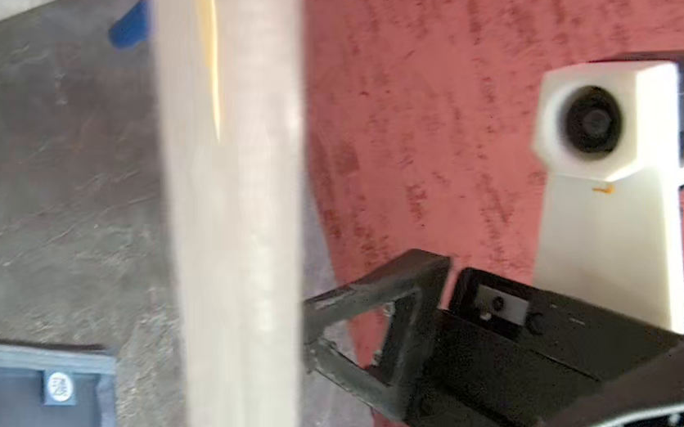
Looking at point [555, 316] and point [375, 200], the camera sits closer to point [555, 316].
Comparing point [582, 136] and point [386, 21], the more distant object is point [386, 21].
Taking depth into account, point [386, 21] and point [582, 136] are 56 cm apart.
The actual distance between point [585, 170] and point [403, 92] is close to 54 cm.
